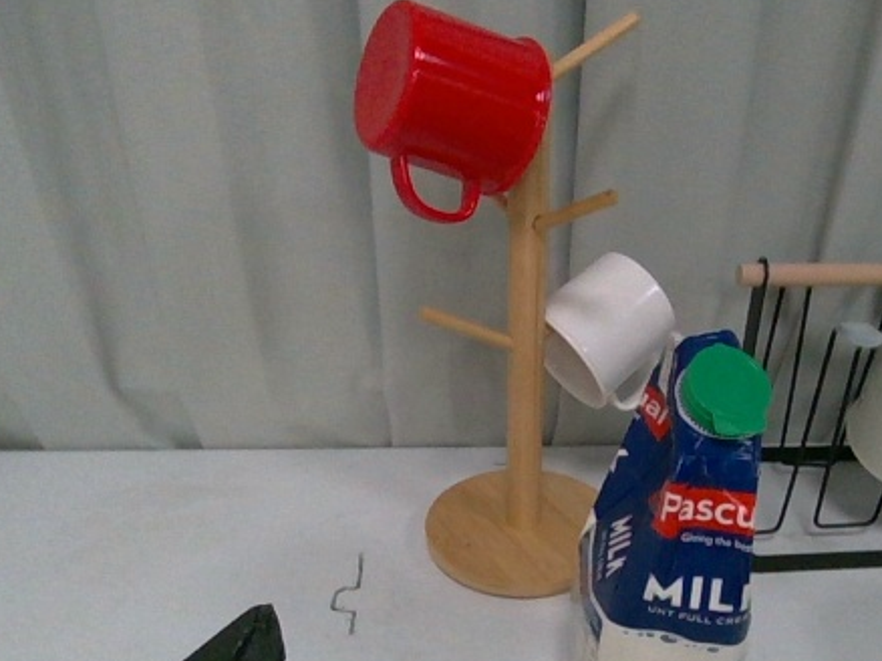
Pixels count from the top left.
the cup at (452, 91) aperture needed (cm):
9
